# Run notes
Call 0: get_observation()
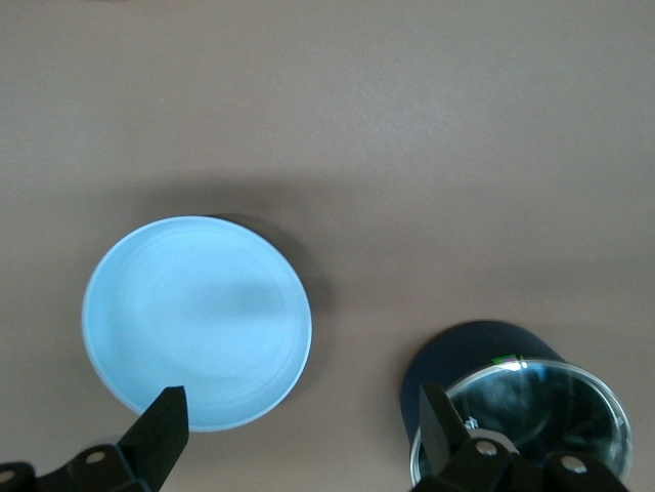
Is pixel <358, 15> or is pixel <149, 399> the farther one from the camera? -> pixel <149, 399>
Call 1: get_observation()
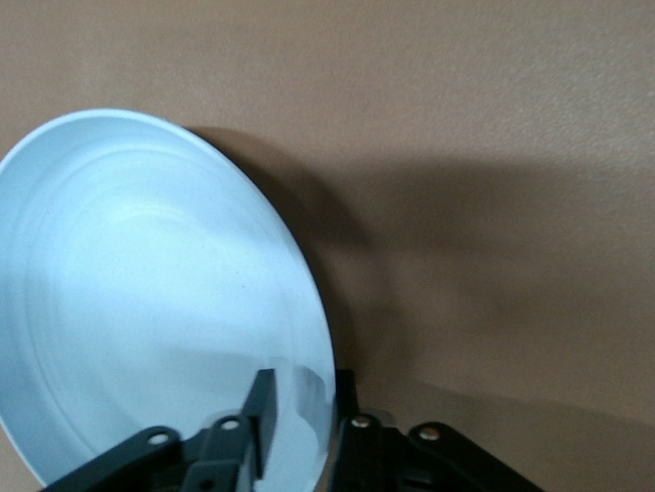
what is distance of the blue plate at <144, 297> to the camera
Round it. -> approx. 19 cm
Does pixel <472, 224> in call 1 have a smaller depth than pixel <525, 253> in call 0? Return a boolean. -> true
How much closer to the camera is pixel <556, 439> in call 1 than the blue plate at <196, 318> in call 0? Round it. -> 23 cm
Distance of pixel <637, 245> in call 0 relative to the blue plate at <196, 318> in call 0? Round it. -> approx. 41 cm
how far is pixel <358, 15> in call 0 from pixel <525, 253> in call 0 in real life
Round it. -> approx. 25 cm
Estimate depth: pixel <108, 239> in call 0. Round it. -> approx. 36 cm
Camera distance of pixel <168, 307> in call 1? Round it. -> approx. 19 cm
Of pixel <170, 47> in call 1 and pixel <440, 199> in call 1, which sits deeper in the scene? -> pixel <170, 47> in call 1
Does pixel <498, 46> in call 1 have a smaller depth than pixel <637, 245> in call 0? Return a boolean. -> true
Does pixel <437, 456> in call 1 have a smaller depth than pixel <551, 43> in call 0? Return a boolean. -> true
